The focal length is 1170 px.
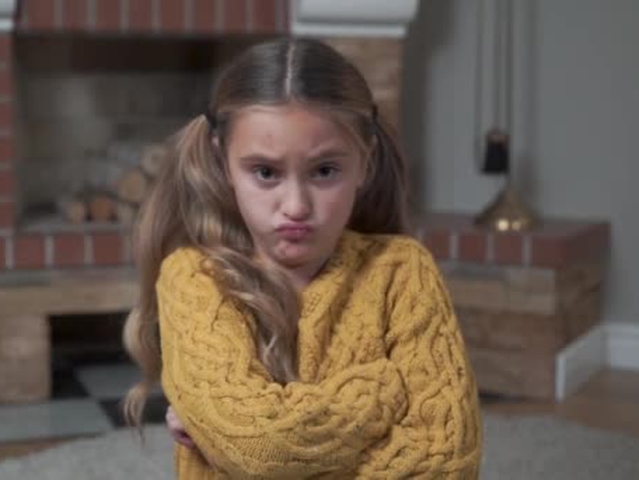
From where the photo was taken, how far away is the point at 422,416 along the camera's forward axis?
1.13m

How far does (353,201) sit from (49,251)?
4.52 feet

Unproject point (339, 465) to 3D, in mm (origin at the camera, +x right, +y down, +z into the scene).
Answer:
(19, 208, 1078)

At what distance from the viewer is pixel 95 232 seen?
2526mm

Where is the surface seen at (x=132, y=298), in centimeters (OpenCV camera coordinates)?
(-41, 13, 257)

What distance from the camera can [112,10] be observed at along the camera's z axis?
2.53 m

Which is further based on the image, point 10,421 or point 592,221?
point 592,221

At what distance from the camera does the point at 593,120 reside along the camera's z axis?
2.88 metres

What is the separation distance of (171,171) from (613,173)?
1814 millimetres

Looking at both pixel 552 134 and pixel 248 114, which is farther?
pixel 552 134

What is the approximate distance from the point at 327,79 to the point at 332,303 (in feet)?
0.74

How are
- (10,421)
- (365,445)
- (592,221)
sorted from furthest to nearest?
1. (592,221)
2. (10,421)
3. (365,445)

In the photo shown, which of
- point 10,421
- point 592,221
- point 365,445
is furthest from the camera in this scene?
point 592,221

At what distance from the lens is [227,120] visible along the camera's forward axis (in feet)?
3.85

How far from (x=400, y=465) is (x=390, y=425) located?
1.7 inches

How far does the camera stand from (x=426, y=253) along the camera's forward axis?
1265mm

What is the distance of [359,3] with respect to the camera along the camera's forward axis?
2.64m

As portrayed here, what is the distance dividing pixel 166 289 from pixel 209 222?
0.09m

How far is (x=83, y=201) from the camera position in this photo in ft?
9.07

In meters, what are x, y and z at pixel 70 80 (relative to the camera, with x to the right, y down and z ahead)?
(-0.64, -0.41, 3.00)

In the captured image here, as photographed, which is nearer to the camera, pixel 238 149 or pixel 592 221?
pixel 238 149

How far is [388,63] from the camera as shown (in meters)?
2.72

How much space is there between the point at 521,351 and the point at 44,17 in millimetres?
1262
